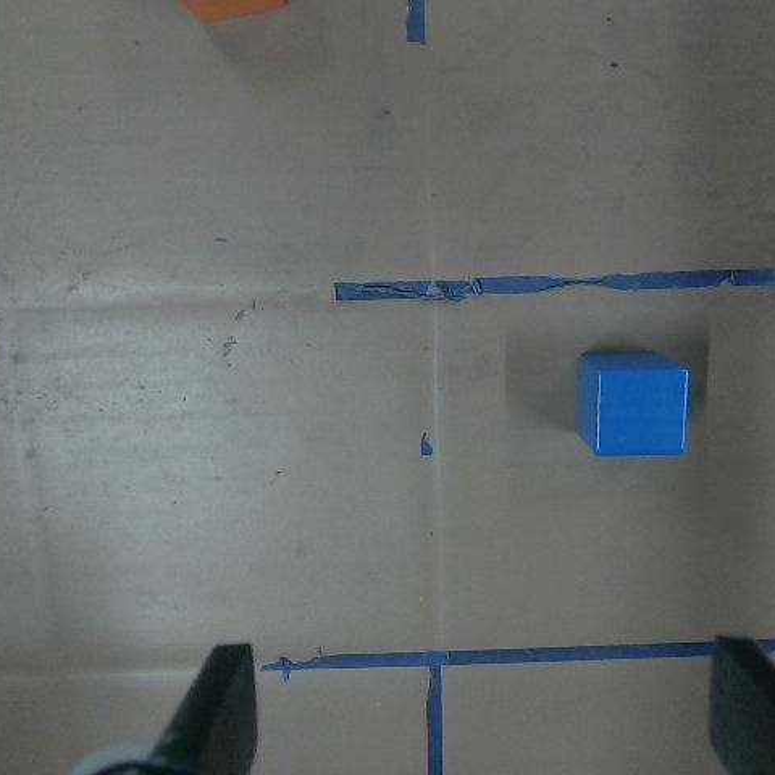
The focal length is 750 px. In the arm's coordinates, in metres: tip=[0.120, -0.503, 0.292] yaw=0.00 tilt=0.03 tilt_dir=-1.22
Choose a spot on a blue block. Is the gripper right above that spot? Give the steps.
Blue block: at (633, 394)
Spot straight below the gripper: (439, 415)
Offset right in the image ≈ 0.102 m
Offset up in the image ≈ 0.018 m
Image right, in the arm's axes = (cos(yaw), sin(yaw)) = (cos(0.00), sin(0.00)) = (1.000, 0.000)
Image up, in the arm's axes = (-sin(yaw), cos(yaw)) = (0.000, 1.000)
Move = offset right × image right + offset up × image up = 0.102 × (1.000, 0.000) + 0.018 × (0.000, 1.000) = (0.102, 0.018) m
Goal = tip + move = (0.120, -0.503) + (0.102, 0.018) = (0.222, -0.485) m
Length of the move = √(0.102² + 0.018²) = 0.104 m
Lined up (within 0.02 m)? 0.104 ≥ 0.02, so no
